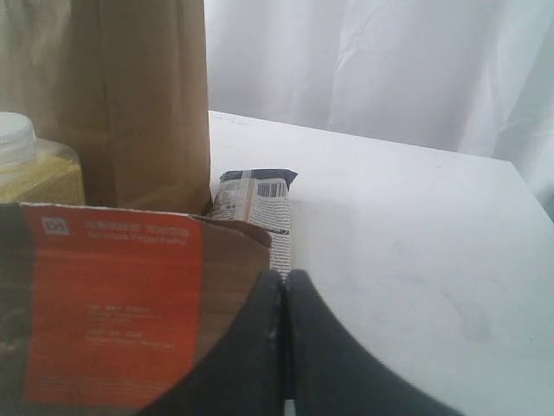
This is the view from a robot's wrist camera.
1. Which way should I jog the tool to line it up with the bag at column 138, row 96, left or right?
left
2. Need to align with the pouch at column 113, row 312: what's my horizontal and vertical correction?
2.5 inches left, 1.1 inches down
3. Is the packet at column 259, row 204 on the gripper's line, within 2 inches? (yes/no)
no
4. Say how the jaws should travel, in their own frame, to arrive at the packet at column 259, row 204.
0.6 inches left, 4.0 inches down, 12.7 inches forward
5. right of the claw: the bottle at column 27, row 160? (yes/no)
no
